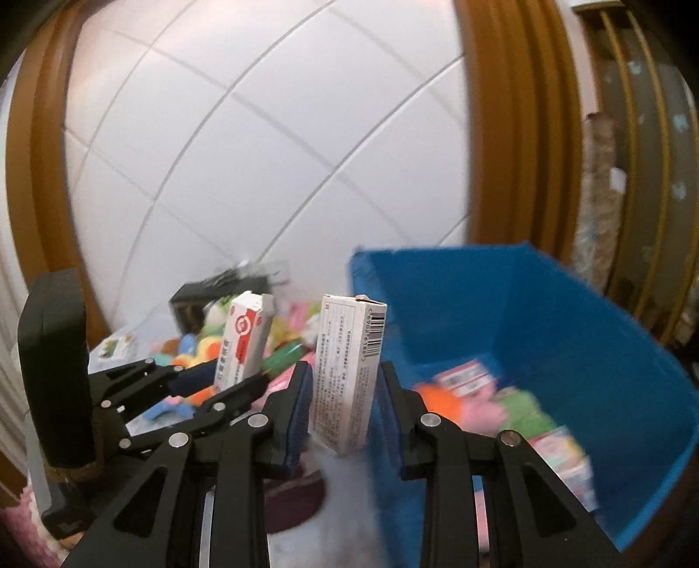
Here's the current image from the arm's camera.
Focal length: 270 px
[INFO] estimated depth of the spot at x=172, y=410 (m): 0.442
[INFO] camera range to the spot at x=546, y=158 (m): 0.600
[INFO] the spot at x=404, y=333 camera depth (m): 0.576
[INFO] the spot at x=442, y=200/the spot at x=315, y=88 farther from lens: spot at x=442, y=200
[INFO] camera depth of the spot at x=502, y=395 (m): 0.480
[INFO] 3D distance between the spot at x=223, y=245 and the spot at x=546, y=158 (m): 1.070
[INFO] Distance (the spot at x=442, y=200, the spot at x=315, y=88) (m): 0.520
